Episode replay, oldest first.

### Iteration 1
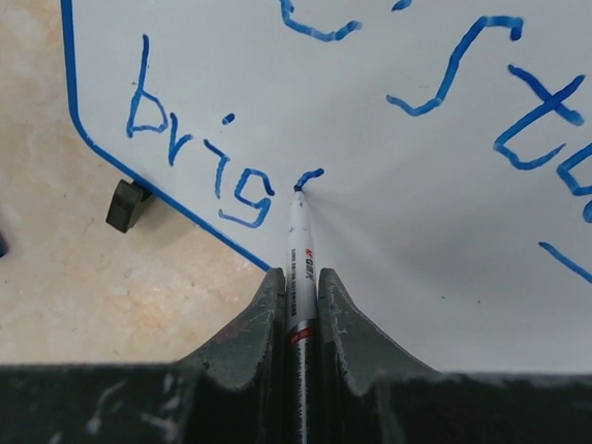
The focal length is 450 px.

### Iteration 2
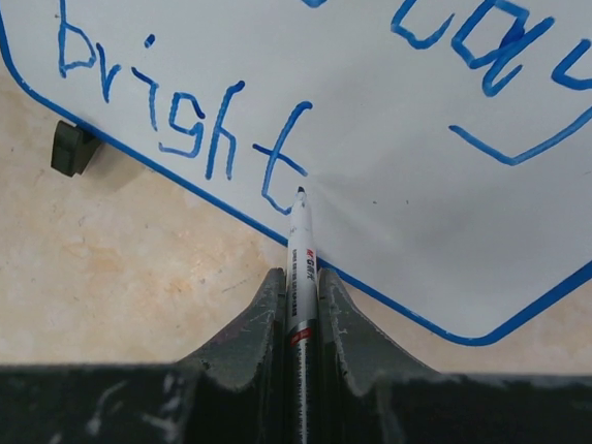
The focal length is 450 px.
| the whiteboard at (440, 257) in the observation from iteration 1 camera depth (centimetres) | 18 |
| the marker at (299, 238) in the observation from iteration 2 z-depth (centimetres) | 16 |
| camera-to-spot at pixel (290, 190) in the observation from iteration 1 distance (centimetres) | 20 |
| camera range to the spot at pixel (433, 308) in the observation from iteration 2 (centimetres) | 22 |
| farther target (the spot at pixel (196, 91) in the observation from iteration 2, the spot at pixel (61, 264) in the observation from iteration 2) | spot at pixel (61, 264) in the observation from iteration 2 |
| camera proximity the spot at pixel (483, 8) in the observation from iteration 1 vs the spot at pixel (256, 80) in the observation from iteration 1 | spot at pixel (483, 8) in the observation from iteration 1 |
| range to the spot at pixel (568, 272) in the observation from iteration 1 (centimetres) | 15 |
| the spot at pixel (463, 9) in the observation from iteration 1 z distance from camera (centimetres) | 12 |
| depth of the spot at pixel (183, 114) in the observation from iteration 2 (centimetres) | 22 |
